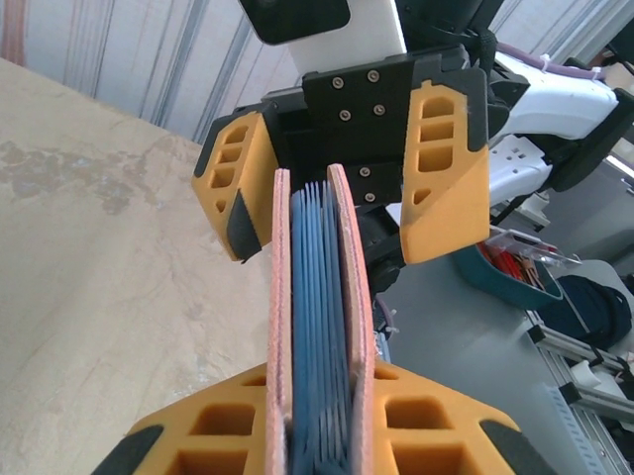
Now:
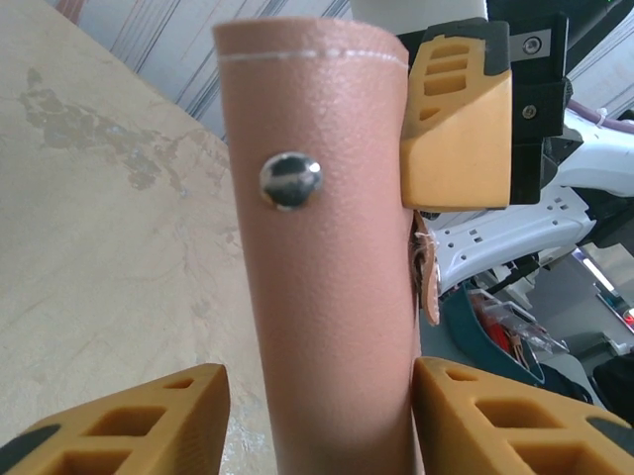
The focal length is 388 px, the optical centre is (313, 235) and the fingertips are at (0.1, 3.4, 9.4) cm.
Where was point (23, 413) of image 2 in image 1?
[47, 441]
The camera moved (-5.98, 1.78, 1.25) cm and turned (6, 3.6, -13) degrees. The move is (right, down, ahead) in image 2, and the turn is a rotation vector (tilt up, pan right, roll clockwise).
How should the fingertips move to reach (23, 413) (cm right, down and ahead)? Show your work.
In image 1: (47, 441)
Lens distortion: small
Corrected for the turn = (47, 441) rotated by (-6, -3.6, 13) degrees = (-57, 431)
Shift in x = -57 - 23 = -80 px
Pixels from centre = -57 - 313 = -370 px
Depth = (focal length * move right - pixels from centre * move ahead) / shift = (388 * (-5.98) - (-370) * 1.25) / (-80) = (-2320.24 - (-462.5)) / (-80) = -1857.74 / (-80) = 23.2 cm
Right of the camera ~ -17.6 cm
Down from the camera ~ 10.8 cm
Offset = (right, down, depth) - fingertips = (-17.6, 10.8, 23.2) - (0.1, 3.4, 9.4) = (-17.7, 7.4, 13.8) cm
Between the fingers? no
